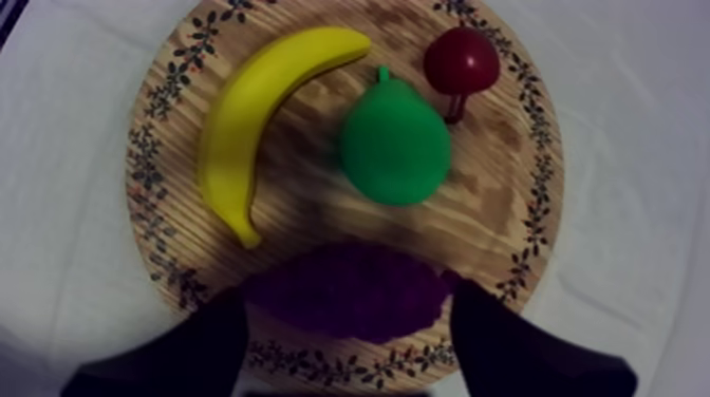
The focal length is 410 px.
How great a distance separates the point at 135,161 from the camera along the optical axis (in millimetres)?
216

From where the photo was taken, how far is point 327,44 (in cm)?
22.8

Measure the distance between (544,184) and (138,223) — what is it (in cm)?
28.3

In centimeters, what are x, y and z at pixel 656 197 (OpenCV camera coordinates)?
(29.5, -0.2, 34.2)

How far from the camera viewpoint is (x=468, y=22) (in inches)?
10.98

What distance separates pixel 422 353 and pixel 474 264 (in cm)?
7.2

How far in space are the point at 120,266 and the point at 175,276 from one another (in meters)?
0.041

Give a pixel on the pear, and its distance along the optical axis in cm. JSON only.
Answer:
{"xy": [394, 148], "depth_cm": 21.5}

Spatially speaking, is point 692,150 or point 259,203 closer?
point 259,203

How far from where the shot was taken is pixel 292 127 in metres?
0.250

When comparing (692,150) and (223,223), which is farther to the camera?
(692,150)

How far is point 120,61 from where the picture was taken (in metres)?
0.219

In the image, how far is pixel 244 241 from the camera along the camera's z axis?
0.762 feet

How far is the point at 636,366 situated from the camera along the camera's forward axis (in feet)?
1.127

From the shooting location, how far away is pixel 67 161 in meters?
0.211

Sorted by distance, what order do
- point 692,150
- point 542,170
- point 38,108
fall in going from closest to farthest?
point 38,108 < point 542,170 < point 692,150

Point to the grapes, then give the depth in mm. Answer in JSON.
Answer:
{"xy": [349, 291], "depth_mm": 209}

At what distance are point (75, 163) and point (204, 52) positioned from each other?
0.361ft

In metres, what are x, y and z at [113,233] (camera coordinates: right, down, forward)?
(-0.158, 0.021, 0.220)
